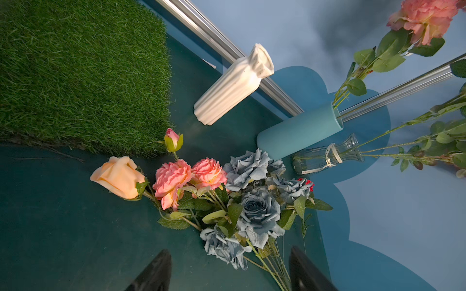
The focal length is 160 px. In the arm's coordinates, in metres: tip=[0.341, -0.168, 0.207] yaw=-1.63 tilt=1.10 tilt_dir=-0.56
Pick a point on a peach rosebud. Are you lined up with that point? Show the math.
Peach rosebud: pixel (117, 175)
Spot straight below the gripper: (133, 242)
Gap right in the image ~ -0.044 m
Gap up in the image ~ 0.070 m
Image right, in the arm's axes = (cos(yaw), sin(yaw)) = (cos(-1.63), sin(-1.63)) = (-0.059, -0.998)
Image up, in the arm's axes = (-sin(yaw), cos(yaw)) = (0.998, -0.059)
Move = gap right * image right + gap up * image up = -0.044 * (-0.059, -0.998) + 0.070 * (0.998, -0.059) = (0.072, 0.040) m
Target = tip + move = (0.341, -0.168) + (0.072, 0.040) = (0.413, -0.128) m
Length of the move = sqrt(0.072**2 + 0.040**2) = 0.082 m
Lined up (within 0.02 m)? 0.082 >= 0.02, so no
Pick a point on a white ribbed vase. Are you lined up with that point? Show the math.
White ribbed vase: pixel (240, 81)
Spot straight below the gripper: (133, 242)
Gap right in the image ~ 0.075 m
Gap up in the image ~ 0.227 m
Image right, in the arm's axes = (cos(yaw), sin(yaw)) = (cos(-1.63), sin(-1.63)) = (-0.059, -0.998)
Image up, in the arm's axes = (-sin(yaw), cos(yaw)) = (0.998, -0.059)
Move = gap right * image right + gap up * image up = 0.075 * (-0.059, -0.998) + 0.227 * (0.998, -0.059) = (0.222, -0.088) m
Target = tip + move = (0.341, -0.168) + (0.222, -0.088) = (0.563, -0.256) m
Length of the move = sqrt(0.222**2 + (-0.088)**2) = 0.239 m
Lined up (within 0.02 m)? 0.239 >= 0.02, so no
